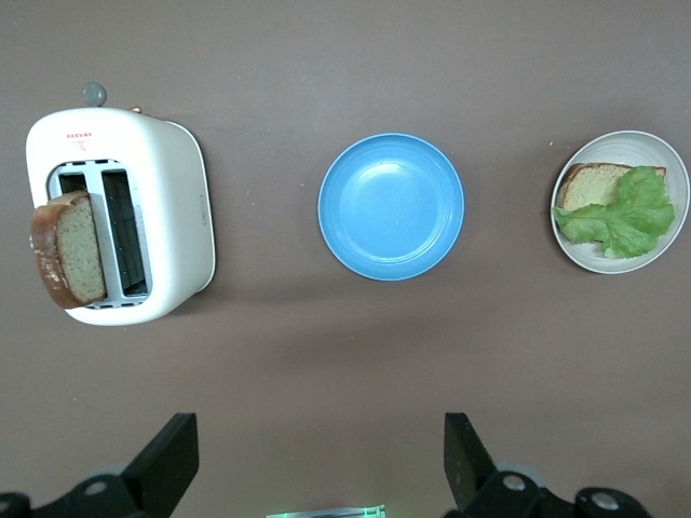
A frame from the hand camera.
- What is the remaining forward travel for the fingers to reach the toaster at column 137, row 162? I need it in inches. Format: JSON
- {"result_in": 10.2}
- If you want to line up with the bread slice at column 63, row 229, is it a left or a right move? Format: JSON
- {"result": "left"}
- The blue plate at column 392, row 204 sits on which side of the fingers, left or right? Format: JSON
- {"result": "right"}
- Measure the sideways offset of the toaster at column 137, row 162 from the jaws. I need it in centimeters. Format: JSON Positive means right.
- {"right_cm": -19.9}
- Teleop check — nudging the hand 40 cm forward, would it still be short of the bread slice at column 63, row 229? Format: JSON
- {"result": false}
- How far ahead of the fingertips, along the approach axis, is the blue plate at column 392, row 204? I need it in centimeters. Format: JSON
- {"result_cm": 42.9}
